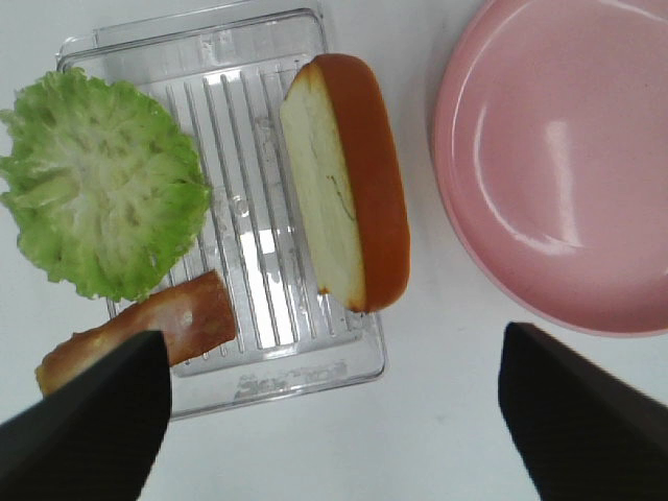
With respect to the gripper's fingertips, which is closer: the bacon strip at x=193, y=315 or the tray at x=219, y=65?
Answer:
The bacon strip.
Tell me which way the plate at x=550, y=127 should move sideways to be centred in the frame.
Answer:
Left.
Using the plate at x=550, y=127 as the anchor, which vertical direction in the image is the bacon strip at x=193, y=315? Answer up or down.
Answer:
Down.
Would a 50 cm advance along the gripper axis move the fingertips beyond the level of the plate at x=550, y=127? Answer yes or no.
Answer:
Yes.
